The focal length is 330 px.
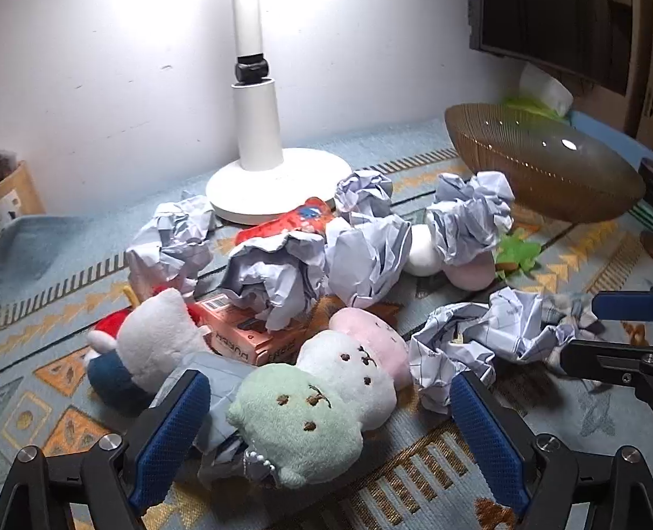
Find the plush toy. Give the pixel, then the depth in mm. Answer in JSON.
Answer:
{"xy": [315, 408], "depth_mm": 103}

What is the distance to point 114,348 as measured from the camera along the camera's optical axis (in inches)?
5.89

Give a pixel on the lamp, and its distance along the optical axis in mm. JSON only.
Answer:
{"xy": [256, 139], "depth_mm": 329}

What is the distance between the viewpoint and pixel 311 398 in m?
0.106

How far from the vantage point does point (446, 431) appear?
0.491 feet

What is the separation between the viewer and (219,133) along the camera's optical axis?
372mm

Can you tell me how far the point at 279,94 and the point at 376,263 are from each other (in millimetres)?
303

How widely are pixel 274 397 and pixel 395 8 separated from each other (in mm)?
513

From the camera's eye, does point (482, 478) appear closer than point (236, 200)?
Yes

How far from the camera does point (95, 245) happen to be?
0.963ft

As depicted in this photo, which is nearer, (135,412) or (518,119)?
(135,412)

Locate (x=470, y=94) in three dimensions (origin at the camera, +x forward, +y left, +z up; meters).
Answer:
(0.528, -0.271, 0.328)

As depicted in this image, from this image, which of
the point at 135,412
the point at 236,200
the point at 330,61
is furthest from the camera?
the point at 330,61

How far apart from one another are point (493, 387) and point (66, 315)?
330 millimetres

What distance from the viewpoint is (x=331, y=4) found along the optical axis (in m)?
0.333

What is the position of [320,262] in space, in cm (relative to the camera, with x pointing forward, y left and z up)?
(17.8, 0.3, 0.1)

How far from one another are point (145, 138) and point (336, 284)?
0.998 ft

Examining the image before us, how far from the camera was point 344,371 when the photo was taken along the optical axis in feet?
0.419

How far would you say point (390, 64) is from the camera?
0.425 meters
